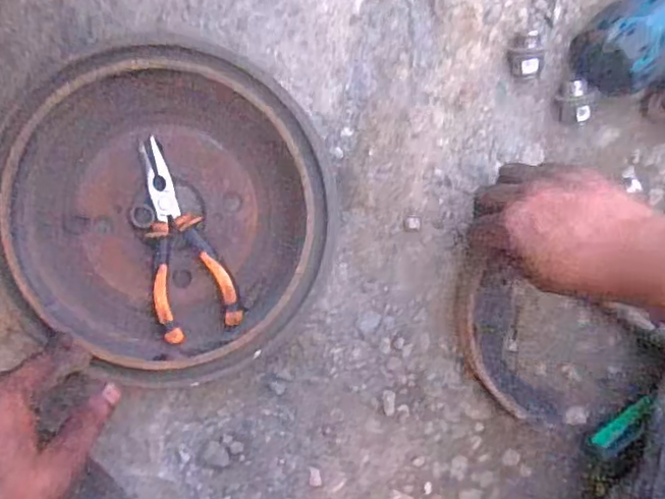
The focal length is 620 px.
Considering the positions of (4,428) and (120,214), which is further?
(120,214)

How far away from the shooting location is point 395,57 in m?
0.499

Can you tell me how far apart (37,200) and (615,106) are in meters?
0.466

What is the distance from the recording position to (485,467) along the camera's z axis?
0.538 m

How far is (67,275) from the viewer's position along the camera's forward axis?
0.452 m

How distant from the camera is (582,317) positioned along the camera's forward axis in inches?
21.42

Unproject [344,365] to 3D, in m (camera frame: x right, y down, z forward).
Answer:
(0.010, 0.095, 0.514)

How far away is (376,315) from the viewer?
51.8 centimetres

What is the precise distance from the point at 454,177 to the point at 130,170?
0.258 metres

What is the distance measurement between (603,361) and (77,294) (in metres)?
0.433

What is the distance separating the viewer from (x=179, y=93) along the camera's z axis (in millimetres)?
456

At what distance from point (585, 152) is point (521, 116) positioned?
0.063 m

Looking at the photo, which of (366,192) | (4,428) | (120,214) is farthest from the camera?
(366,192)

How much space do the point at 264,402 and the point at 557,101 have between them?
0.345 metres

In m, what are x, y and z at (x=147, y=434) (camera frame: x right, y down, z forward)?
(-0.145, 0.145, 0.480)

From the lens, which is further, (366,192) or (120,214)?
(366,192)

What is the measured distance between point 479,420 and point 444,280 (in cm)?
12.1

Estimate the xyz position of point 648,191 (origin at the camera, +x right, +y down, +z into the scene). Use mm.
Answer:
(267, -49, 548)

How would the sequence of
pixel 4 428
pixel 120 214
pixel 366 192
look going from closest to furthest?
1. pixel 4 428
2. pixel 120 214
3. pixel 366 192

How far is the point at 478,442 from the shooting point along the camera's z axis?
1.758ft

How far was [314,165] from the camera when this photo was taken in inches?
17.34

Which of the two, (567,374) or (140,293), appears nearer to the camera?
(140,293)

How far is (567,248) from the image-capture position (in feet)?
1.277
